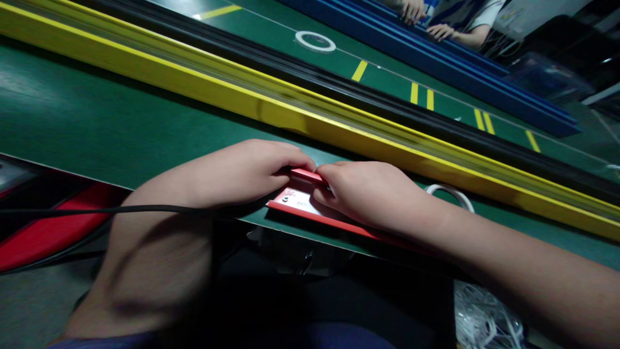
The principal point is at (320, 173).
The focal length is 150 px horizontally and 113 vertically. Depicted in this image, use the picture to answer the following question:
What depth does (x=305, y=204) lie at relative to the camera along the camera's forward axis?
19.7 cm

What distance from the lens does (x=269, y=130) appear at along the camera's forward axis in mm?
234

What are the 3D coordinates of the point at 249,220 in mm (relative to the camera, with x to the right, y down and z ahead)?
(-83, 73, 175)

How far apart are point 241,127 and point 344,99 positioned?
179 millimetres

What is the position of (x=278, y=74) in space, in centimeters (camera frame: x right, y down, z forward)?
(-7.1, -21.8, 24.7)

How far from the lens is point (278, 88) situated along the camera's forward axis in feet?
0.74

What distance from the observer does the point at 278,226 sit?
0.588 ft

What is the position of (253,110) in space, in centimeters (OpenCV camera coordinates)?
(-9.5, -12.0, 21.3)

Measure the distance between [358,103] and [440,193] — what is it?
0.28m

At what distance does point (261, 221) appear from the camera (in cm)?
17.7

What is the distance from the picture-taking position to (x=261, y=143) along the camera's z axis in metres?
0.14

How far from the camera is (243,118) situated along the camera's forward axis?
0.23 m

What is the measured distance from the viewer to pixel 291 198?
0.641ft

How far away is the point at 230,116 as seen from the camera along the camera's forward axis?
229 mm
